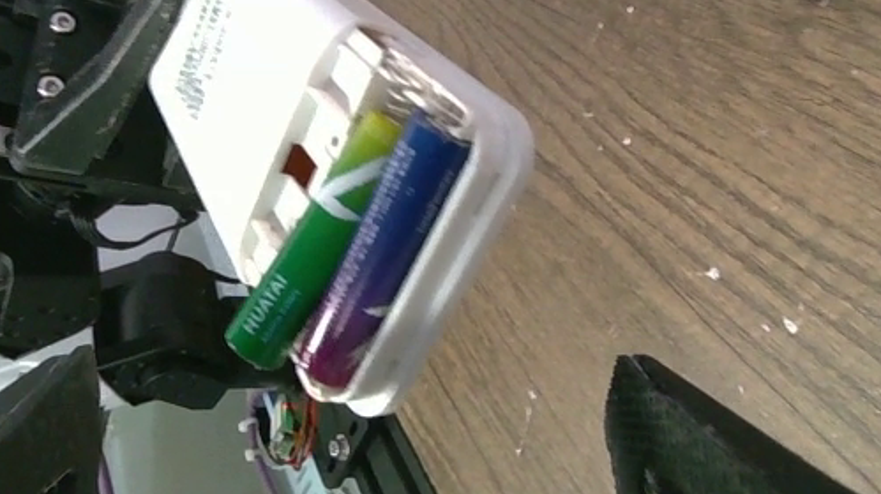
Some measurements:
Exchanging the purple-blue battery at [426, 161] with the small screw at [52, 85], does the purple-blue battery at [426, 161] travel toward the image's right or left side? Left
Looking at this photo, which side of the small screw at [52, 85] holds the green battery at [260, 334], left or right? Right
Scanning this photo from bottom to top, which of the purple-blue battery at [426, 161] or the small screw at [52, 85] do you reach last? The small screw
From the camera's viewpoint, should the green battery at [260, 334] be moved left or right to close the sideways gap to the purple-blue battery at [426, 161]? Right
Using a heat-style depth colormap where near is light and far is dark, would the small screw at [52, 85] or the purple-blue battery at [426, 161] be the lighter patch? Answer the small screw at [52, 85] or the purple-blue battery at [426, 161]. The purple-blue battery
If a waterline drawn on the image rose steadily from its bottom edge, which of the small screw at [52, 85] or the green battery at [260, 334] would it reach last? The small screw
